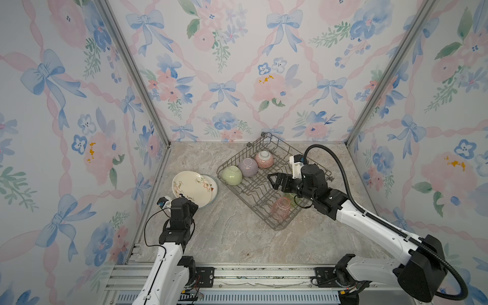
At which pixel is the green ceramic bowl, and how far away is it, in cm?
(232, 175), 98.6 cm
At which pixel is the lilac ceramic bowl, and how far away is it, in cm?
(247, 167), 104.6 cm
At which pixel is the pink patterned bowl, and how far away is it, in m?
(264, 158), 1.078 m
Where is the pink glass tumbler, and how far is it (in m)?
(280, 209), 0.846 m
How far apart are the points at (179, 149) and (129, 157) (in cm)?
34.8
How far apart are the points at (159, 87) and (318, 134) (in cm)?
95.8
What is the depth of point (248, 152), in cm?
112.7
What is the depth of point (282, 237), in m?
0.858
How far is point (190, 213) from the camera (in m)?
0.730
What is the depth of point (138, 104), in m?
0.961
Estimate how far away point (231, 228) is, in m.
0.885
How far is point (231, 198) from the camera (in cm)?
97.5
